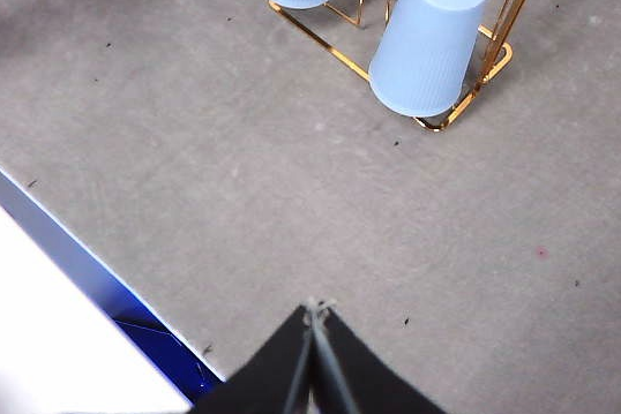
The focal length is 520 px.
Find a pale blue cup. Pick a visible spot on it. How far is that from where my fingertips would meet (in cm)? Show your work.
Where the fingertips would meet: at (322, 341), depth ≈ 12.3 cm
Pale blue cup: at (418, 67), depth ≈ 40.3 cm
Ahead = object depth - fingertip depth = 40.3 - 12.3 = 28.0 cm
Right of the fingertips ≈ 7.6 cm
Down from the fingertips ≈ -14.5 cm
Distance = √(ahead² + right² + down²) = √(28.0² + 7.6² + (-14.5)²) = 32.4 cm
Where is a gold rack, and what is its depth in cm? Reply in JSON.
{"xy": [498, 51], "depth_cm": 45.3}
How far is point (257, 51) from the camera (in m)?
0.517
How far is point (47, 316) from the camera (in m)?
0.417
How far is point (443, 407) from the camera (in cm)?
40.4
